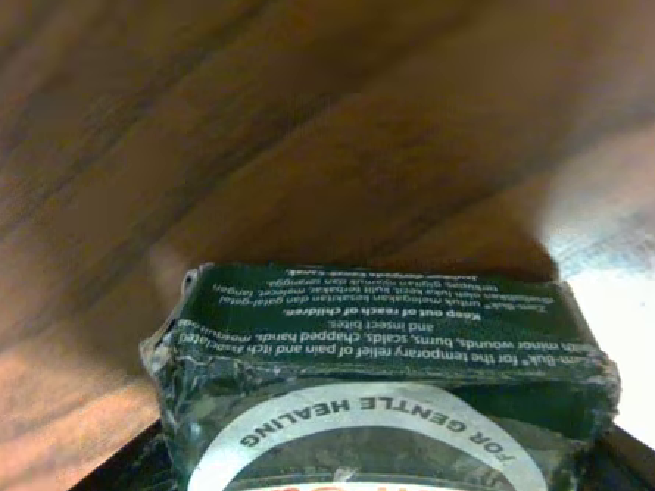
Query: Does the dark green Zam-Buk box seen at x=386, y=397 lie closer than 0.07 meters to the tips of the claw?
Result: yes
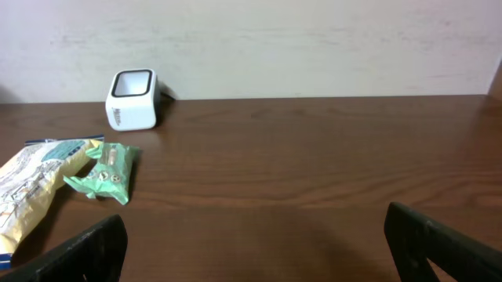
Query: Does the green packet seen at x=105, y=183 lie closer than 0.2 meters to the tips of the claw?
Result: no
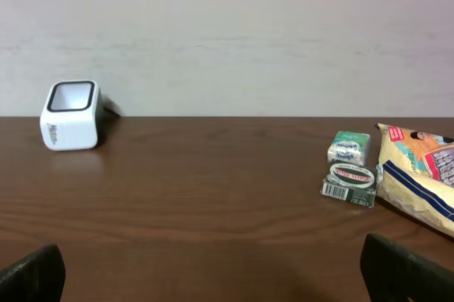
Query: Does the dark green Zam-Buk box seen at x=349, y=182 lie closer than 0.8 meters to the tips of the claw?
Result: yes
